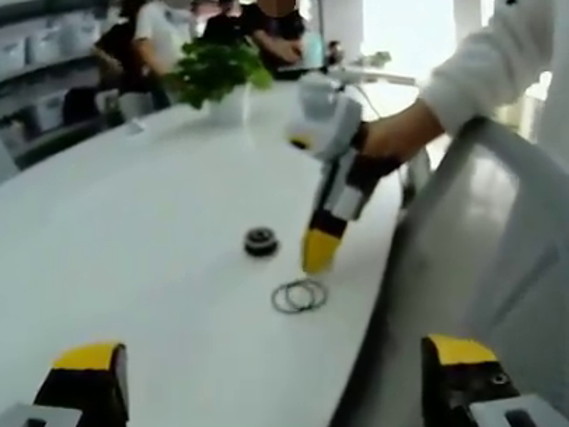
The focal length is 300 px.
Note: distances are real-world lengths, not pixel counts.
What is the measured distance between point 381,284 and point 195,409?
0.831 feet

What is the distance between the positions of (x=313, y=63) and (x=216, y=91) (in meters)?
1.51

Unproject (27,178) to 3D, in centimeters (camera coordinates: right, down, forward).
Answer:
(-84.1, -11.0, 70.2)

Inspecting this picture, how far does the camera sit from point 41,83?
169.8 cm

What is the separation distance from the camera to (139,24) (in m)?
1.33

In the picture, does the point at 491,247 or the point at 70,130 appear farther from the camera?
the point at 70,130

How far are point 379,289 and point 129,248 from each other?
13.23 inches

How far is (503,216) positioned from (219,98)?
2.867 ft

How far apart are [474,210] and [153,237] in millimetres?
417

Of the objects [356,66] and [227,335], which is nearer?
[227,335]

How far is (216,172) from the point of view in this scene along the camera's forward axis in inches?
23.75

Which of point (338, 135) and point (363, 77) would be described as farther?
point (363, 77)

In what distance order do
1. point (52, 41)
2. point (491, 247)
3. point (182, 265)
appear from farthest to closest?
point (52, 41) → point (182, 265) → point (491, 247)

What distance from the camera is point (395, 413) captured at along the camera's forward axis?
0.19m

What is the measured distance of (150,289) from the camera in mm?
316

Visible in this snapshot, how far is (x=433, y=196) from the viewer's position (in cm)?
36.8

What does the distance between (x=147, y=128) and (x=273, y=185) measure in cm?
79.6

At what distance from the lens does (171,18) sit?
1435mm

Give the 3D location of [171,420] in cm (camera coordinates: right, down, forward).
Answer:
(-8.7, 16.8, 18.3)

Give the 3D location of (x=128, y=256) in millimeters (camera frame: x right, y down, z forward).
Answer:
(-215, 62, 369)

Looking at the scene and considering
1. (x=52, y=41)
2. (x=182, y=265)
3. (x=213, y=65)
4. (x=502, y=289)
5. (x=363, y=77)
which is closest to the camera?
(x=502, y=289)

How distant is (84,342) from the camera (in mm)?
241

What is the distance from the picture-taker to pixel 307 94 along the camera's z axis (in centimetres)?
26.6
